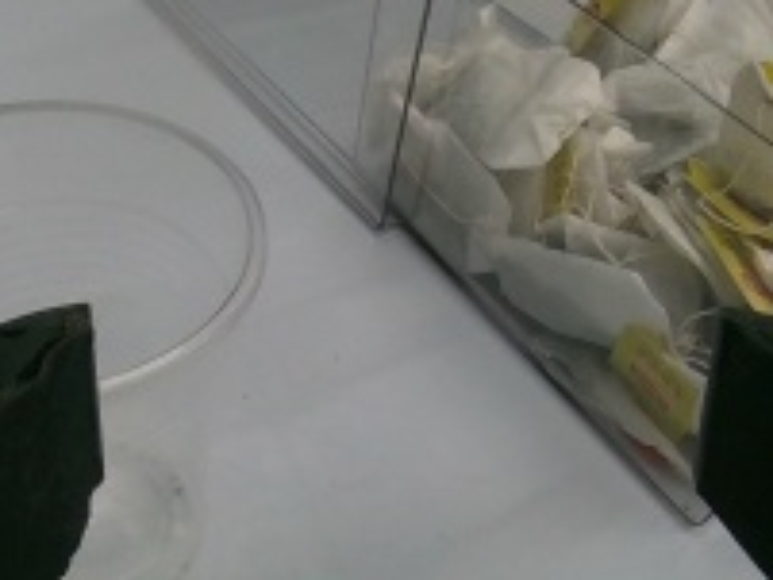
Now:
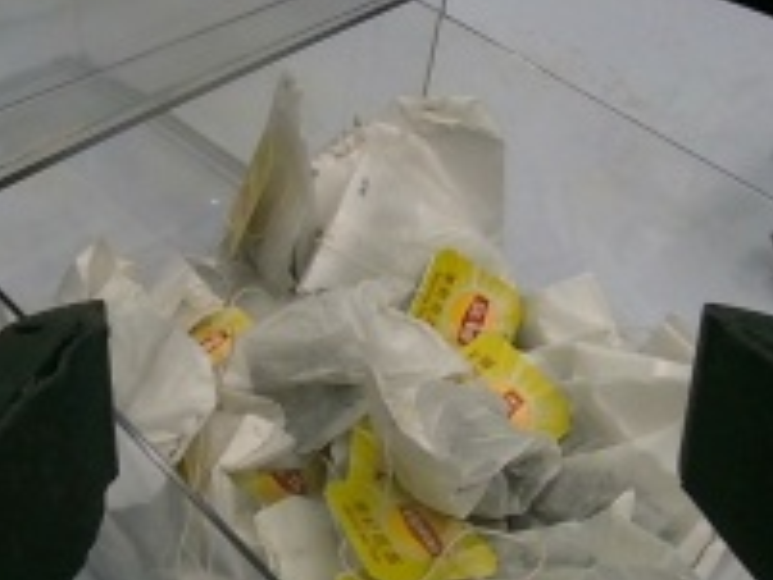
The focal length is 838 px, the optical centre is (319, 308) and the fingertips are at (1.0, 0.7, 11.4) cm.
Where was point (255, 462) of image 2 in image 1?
[623, 153]
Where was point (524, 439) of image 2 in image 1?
out of view
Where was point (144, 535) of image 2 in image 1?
[524, 198]
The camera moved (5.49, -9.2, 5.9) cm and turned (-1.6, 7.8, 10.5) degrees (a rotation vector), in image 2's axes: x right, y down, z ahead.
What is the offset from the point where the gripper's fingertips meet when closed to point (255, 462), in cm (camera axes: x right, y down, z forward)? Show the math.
Match in image 1: (623, 153)
Lens distortion: small
With the camera's turn undone = (623, 153) rotated by (1.6, -7.8, -10.5) degrees = (467, 94)
Disparity in y = 94 - 462 = -368 px
Pixels from centre = 94 - 308 = -214 px
Depth = (focal length * move down - pixels from centre * move ahead) / disparity = (838 * (-9.2) - (-214) * 5.9) / (-368) = (-7709.6 - (-1262.6)) / (-368) = -6447 / (-368) = 17.5 cm
Right of the camera = (x - centre x) * depth / focal length = (255 - 319) * 17.5 / 838 = -1.3 cm
Down from the camera = (y - centre y) * depth / focal length = (462 - 308) * 17.5 / 838 = 3.2 cm
From the fingertips = (right, down, depth) - fingertips = (-1.3, 3.2, 17.5) - (1.0, 0.7, 11.4) = (-2.3, 2.5, 6.1) cm
Would the fingertips close on that exact spot? no
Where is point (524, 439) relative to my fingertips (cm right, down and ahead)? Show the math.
Match in image 1: out of view, so can't triangulate
Depth ~ 17.3 cm
Right of the camera = (x - centre x) * depth / focal length = (524 - 319) * 17.3 / 838 = 4.2 cm
Down from the camera = (y - centre y) * depth / focal length = (439 - 308) * 17.3 / 838 = 2.7 cm
From the fingertips = (right, down, depth) - fingertips = (4.2, 2.7, 17.3) - (1.0, 0.7, 11.4) = (3.2, 2.0, 5.9) cm
Would the fingertips close on that exact spot? no
